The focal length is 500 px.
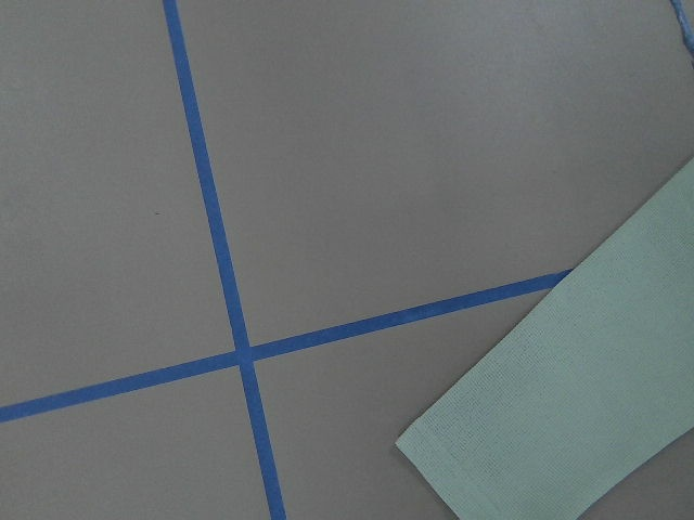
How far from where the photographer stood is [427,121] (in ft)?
1.251

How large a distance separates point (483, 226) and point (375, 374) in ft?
0.437

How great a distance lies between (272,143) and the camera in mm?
371

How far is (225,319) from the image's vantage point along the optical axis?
35.1cm

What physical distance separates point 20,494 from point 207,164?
0.253 metres

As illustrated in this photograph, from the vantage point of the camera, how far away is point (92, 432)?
0.336 meters

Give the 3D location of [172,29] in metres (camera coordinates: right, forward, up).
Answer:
(-0.131, 0.379, 0.176)

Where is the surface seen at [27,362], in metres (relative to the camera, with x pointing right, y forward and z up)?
(-0.216, 0.339, -0.067)

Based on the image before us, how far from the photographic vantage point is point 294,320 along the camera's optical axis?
13.95 inches

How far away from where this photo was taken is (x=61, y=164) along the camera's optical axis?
14.14 inches

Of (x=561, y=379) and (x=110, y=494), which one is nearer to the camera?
(x=110, y=494)

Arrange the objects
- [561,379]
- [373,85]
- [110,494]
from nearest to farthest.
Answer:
[110,494]
[561,379]
[373,85]

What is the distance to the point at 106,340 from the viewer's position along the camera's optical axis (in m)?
0.344

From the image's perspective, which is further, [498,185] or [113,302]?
[498,185]

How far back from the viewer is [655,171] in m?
0.388

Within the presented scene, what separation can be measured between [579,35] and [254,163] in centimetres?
27.7

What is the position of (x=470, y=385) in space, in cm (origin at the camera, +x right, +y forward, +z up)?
(8.6, 35.3, -8.6)

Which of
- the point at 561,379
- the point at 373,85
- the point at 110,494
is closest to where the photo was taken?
the point at 110,494

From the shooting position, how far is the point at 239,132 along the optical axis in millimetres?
371

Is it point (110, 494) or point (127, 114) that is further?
point (127, 114)

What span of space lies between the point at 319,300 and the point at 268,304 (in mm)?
36

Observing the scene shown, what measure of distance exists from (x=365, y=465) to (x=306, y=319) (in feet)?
0.353

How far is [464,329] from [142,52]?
1.027 ft
